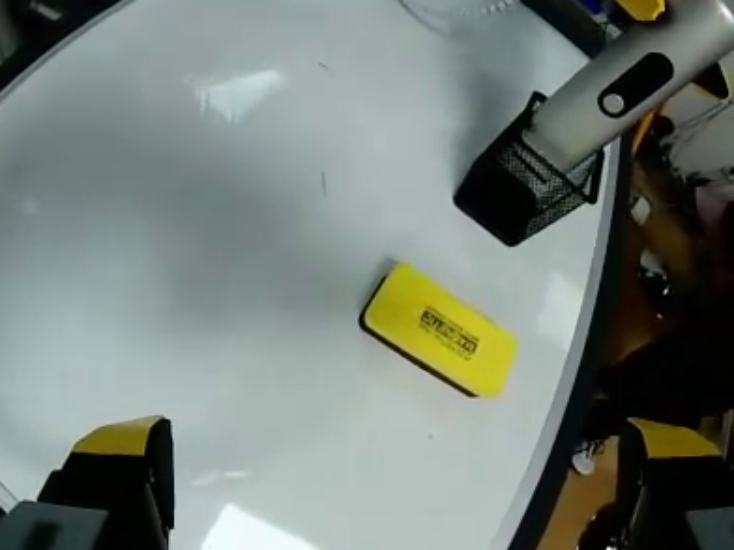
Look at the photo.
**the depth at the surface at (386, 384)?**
26.1cm

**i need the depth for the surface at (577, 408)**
30.5cm

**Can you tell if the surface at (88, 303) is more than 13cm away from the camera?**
yes

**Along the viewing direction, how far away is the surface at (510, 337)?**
27.4cm

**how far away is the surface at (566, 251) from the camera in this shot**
35.5cm

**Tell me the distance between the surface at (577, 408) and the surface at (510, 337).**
11.6cm

